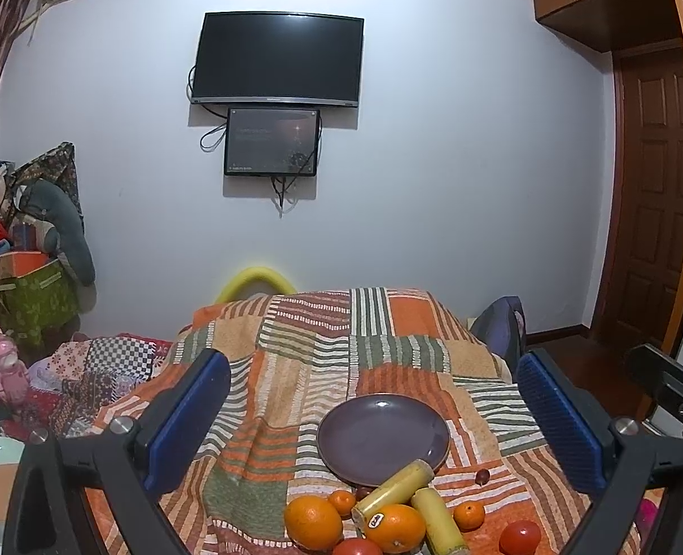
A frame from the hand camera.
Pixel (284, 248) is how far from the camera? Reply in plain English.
About 1.56 meters from the camera.

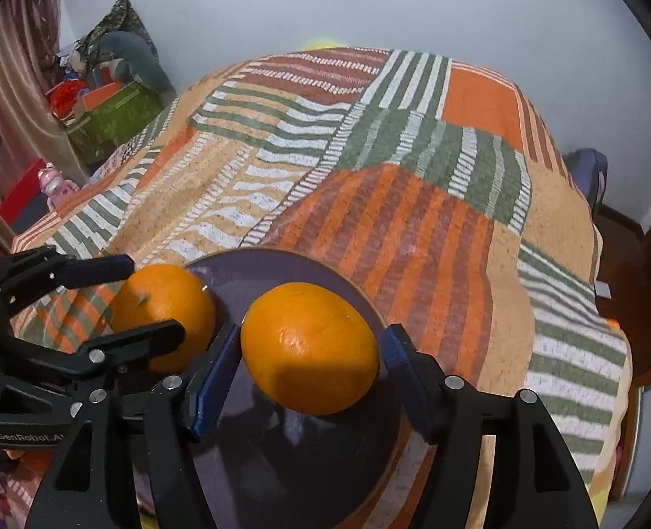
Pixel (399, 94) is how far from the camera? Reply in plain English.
About 0.30 meters from the camera.

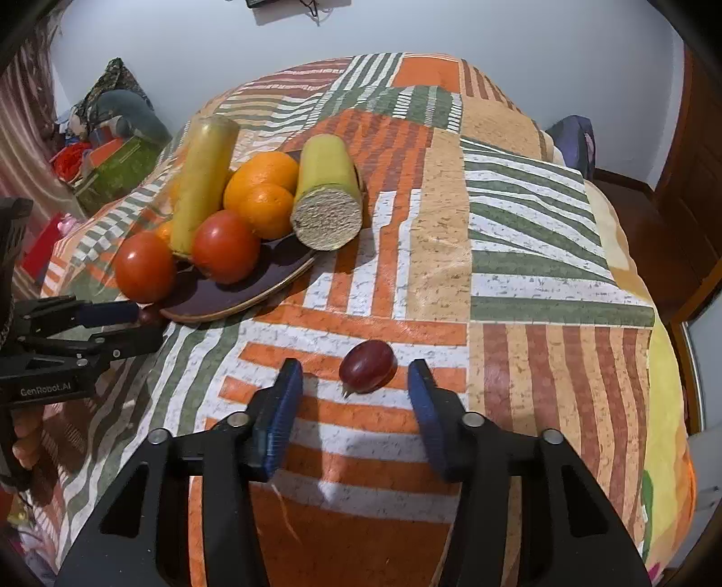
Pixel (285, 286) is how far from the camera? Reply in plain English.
About 0.15 meters from the camera.

